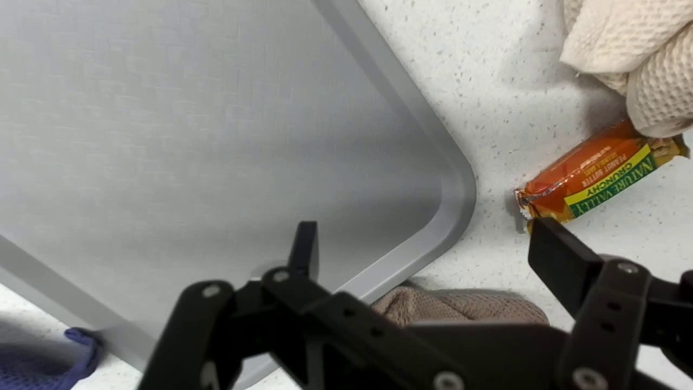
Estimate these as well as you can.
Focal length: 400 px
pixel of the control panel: Not in the image.
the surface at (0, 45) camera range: 9.0 inches.
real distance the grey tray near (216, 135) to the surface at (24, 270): 6.7 inches.
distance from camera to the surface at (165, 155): 10.5 inches.
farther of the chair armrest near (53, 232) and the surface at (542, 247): No chair armrest in this image.
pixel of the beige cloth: (622, 32)
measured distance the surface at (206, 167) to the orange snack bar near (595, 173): 10.8 inches.
